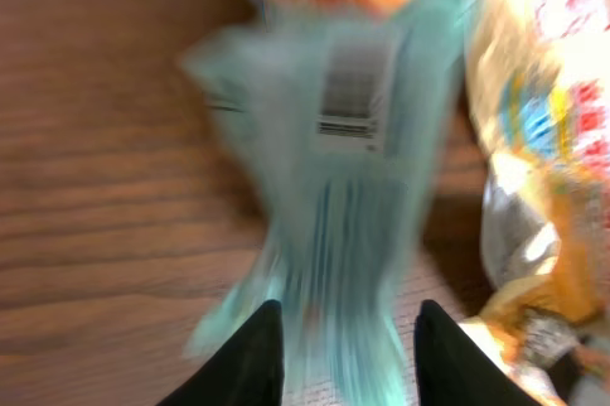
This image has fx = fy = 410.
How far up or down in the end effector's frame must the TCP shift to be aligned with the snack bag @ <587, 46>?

It's 5.6 centimetres up in the gripper's frame.

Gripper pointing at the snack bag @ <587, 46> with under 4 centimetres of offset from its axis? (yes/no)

no

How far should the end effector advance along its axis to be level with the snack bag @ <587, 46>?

4.6 centimetres from the fingertips.

